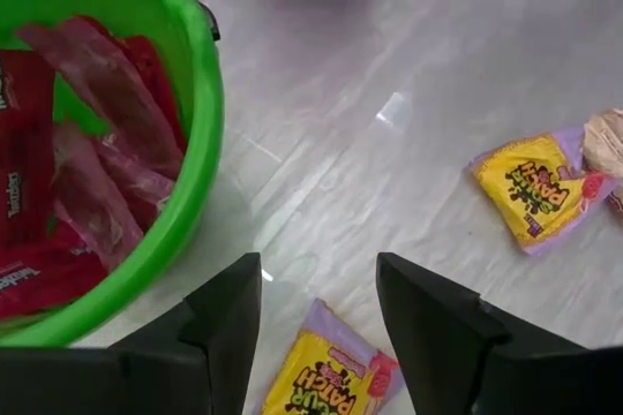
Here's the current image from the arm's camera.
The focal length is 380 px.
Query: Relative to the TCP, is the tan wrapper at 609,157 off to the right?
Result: yes
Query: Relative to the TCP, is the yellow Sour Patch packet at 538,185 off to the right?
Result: yes
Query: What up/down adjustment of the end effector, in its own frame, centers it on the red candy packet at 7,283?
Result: down: 3 centimetres
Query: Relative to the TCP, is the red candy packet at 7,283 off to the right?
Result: no
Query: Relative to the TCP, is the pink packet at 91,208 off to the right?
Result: no
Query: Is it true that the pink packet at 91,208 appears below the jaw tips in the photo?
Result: no
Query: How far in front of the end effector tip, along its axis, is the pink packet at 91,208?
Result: about 11 centimetres
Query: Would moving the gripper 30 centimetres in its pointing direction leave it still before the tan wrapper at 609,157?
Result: no
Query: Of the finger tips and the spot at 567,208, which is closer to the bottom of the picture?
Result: the finger tips
